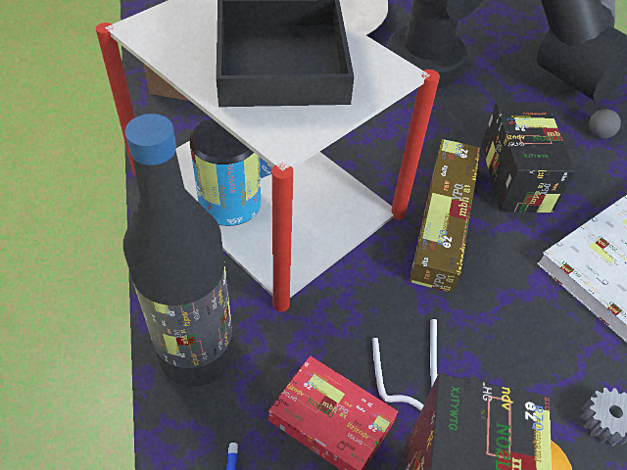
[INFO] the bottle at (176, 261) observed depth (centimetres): 46
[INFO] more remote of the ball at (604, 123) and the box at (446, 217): ball
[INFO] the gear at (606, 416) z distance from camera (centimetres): 59
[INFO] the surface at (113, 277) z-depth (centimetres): 157
